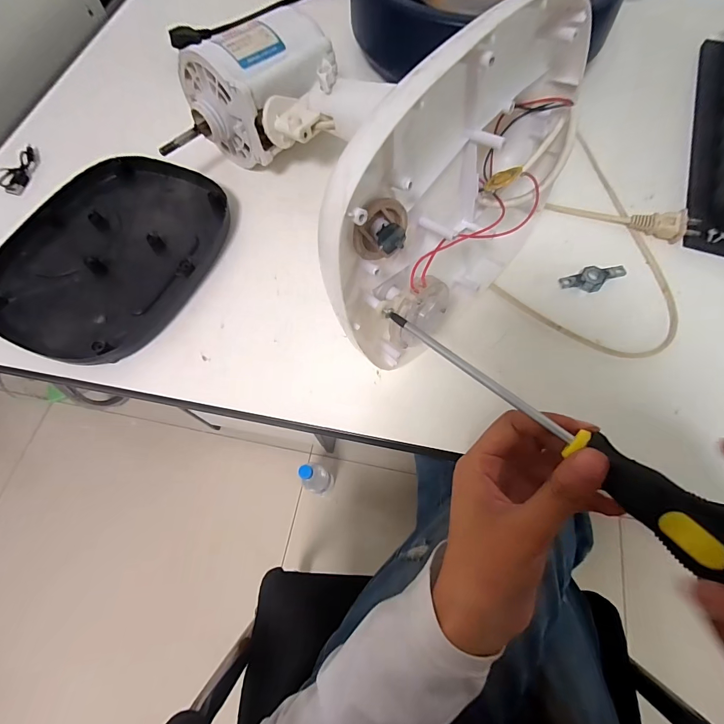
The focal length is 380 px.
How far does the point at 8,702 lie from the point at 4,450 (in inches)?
24.76

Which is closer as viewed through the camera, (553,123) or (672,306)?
(553,123)

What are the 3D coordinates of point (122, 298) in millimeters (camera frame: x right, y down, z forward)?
(-217, -57, 344)

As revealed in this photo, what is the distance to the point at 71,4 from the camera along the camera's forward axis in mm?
556

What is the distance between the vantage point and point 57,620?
1034 mm

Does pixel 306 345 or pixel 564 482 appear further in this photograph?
pixel 306 345

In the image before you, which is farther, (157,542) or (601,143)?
(157,542)

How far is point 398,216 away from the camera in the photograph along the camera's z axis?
0.706 feet

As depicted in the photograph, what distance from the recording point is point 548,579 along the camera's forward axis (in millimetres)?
352

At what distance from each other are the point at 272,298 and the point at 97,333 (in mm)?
148

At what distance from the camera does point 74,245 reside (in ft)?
1.217

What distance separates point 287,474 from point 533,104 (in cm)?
93.4

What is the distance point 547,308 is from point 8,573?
1.387 m

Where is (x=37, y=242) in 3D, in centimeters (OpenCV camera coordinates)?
(-32.4, -11.9, 38.0)

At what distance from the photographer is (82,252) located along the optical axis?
0.368 meters

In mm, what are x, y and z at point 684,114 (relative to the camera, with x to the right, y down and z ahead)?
(370, -283, 431)

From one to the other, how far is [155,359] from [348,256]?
20.4 centimetres

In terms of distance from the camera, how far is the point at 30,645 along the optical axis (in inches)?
38.99

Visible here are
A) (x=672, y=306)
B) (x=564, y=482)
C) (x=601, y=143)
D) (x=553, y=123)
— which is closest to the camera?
(x=564, y=482)

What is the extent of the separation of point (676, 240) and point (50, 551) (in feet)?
4.833

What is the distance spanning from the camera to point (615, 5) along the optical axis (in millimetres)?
403

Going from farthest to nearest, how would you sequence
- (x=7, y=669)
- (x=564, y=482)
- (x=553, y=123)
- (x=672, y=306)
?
(x=7, y=669), (x=672, y=306), (x=553, y=123), (x=564, y=482)

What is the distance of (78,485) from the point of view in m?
1.063
